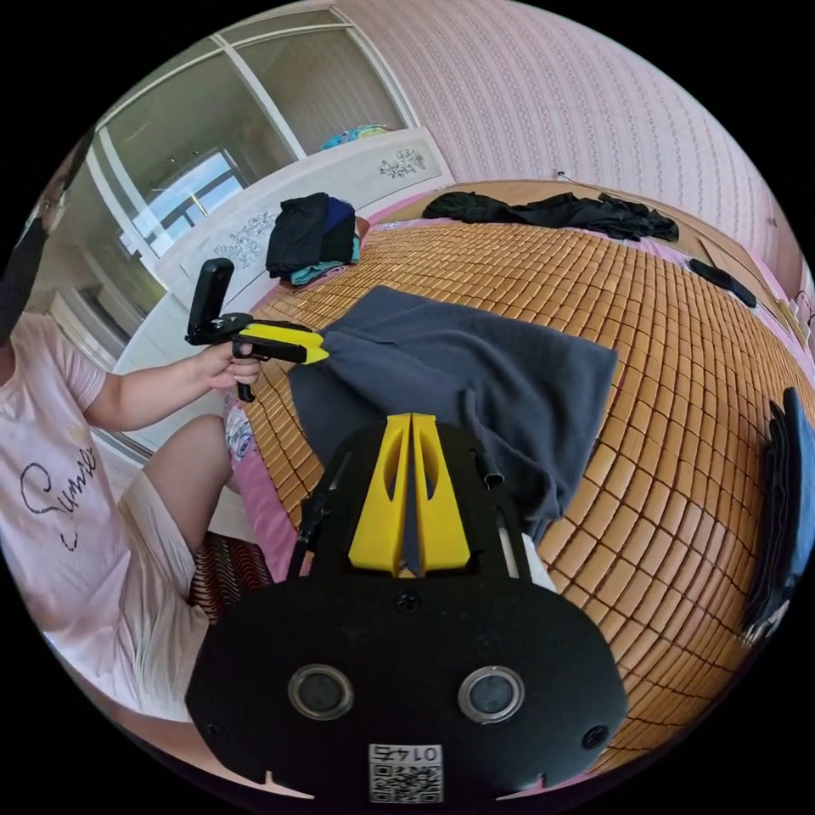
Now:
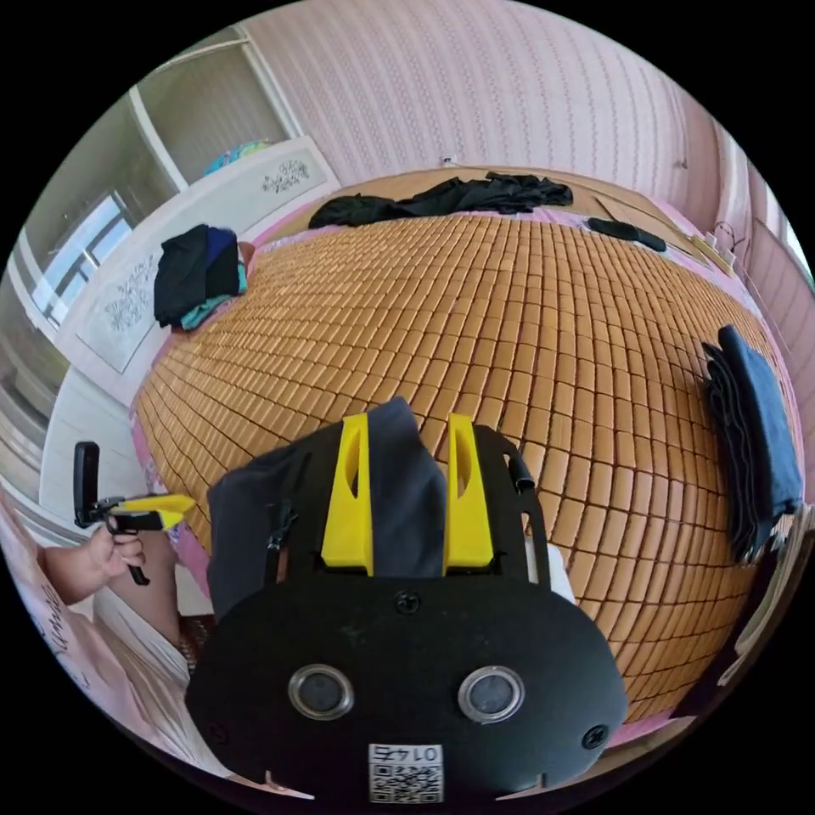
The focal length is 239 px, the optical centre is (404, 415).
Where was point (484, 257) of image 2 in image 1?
[590, 274]
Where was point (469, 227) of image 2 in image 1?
[578, 243]
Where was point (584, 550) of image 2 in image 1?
[627, 560]
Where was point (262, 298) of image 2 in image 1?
[374, 271]
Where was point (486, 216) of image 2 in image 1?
[595, 236]
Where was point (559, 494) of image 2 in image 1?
[619, 499]
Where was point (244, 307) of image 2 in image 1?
[354, 276]
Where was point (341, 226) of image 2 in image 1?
[456, 220]
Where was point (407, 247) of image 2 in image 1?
[519, 251]
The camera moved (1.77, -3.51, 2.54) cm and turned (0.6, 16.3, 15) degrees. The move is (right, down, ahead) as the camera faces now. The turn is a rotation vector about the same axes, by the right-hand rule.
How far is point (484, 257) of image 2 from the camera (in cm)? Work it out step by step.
In image 1: (590, 274)
Lens distortion: too large to triangulate
Depth ≈ 33.5 cm
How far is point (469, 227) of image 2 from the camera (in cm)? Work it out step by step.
In image 1: (578, 243)
Lens distortion: too large to triangulate
Depth ≈ 40.5 cm
